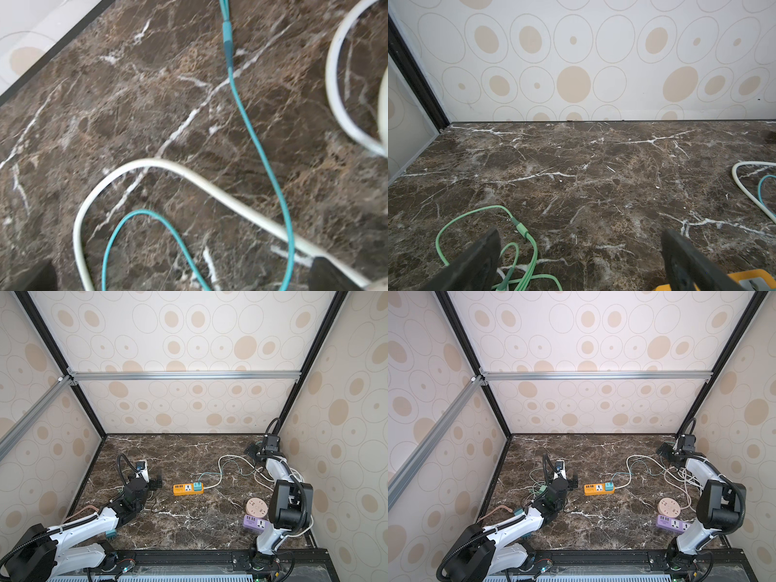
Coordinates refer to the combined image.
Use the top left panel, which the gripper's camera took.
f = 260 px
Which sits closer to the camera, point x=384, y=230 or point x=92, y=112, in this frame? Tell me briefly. Point x=384, y=230, I think.
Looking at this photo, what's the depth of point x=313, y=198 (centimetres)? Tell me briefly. Somewhere near 20 cm.
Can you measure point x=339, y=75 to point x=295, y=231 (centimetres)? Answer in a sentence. I get 12 cm.
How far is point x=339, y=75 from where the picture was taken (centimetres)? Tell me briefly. Approximately 20 cm.
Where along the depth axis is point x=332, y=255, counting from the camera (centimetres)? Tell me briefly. About 19 cm from the camera.
